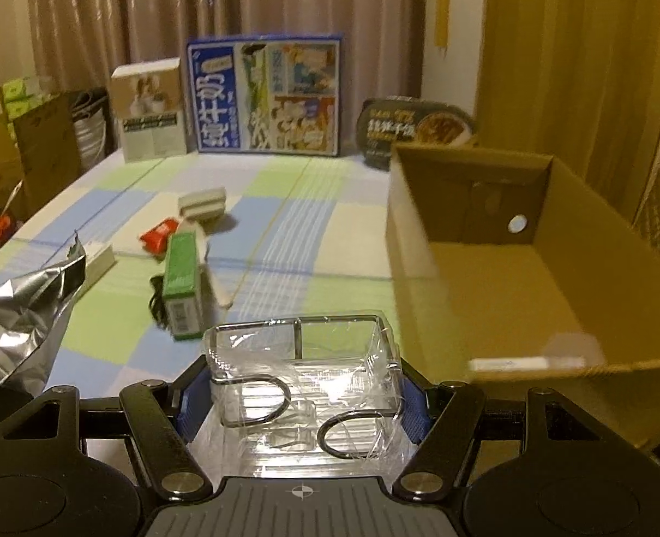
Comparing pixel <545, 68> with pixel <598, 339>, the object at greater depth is pixel <545, 68>.
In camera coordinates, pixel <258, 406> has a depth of 0.120 m.
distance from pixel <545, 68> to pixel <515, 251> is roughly 0.467 m
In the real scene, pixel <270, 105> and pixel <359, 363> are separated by 0.656 m, point to point.
